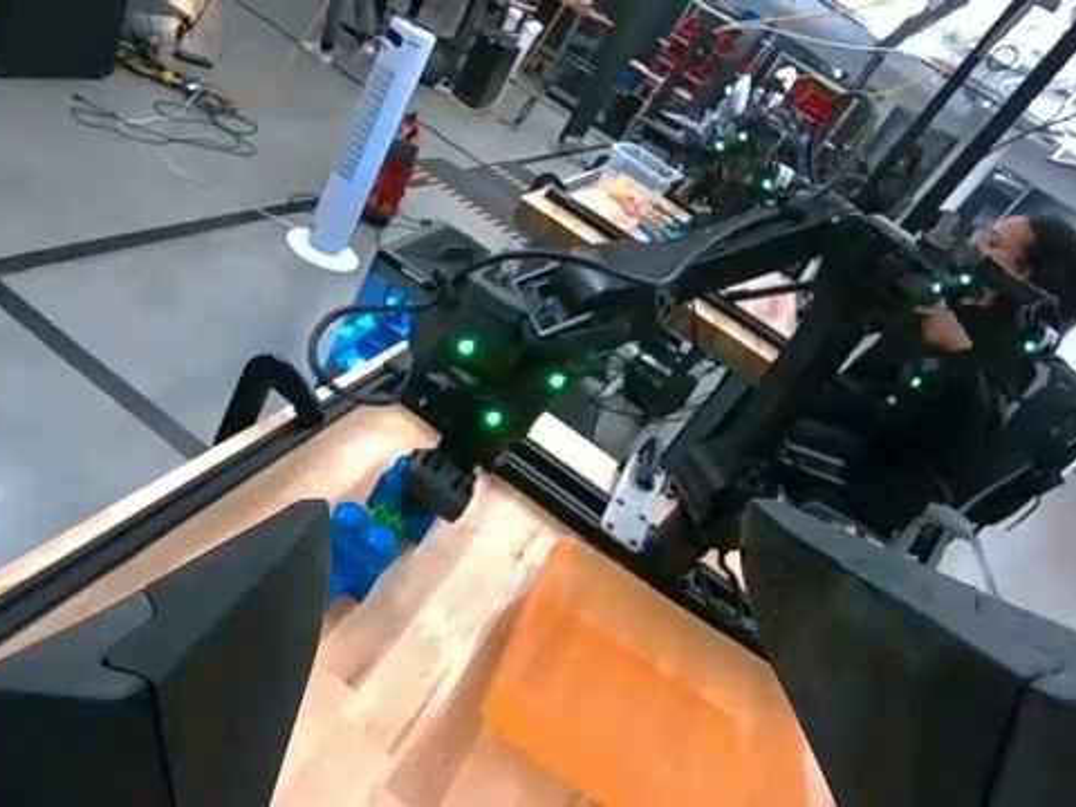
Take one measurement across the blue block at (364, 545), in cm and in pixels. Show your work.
True span ≈ 6.9 cm
Edge pixels: (361, 599), (366, 512)
Span in the image = √((366 - 361)² + (599 - 512)²) = 87 px
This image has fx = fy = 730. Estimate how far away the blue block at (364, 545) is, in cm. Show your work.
Depth = focal length · true span / span in the image = 730 · 6.9 / 87 = 57.9 cm
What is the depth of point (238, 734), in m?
0.075
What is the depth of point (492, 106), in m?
5.511
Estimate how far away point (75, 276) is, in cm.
218.3
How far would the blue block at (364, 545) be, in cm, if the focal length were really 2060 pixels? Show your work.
Depth = focal length · true span / span in the image = 2060 · 6.9 / 87 = 163.4 cm
